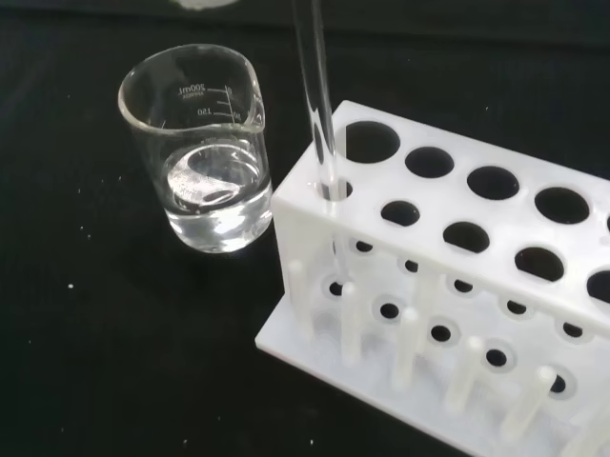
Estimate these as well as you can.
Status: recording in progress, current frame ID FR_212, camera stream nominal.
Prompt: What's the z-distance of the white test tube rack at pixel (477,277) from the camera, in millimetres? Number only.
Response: 223

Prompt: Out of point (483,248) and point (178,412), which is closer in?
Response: point (483,248)

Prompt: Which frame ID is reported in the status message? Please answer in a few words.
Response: FR_212

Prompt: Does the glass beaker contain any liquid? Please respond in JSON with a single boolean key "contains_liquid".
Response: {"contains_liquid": true}

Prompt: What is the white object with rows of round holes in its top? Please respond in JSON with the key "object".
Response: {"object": "test tube rack"}

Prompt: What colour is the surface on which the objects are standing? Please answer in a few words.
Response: Black

